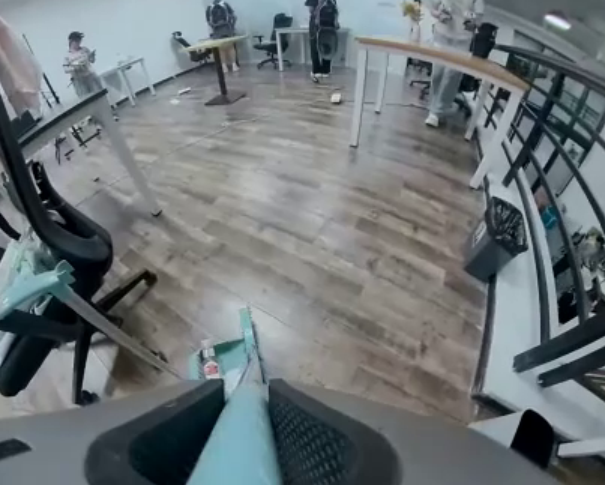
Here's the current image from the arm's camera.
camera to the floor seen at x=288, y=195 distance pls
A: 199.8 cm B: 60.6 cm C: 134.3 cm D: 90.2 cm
C
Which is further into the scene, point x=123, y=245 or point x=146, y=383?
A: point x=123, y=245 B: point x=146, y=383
A
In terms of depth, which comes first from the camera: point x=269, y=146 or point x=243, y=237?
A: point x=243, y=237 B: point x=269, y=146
A
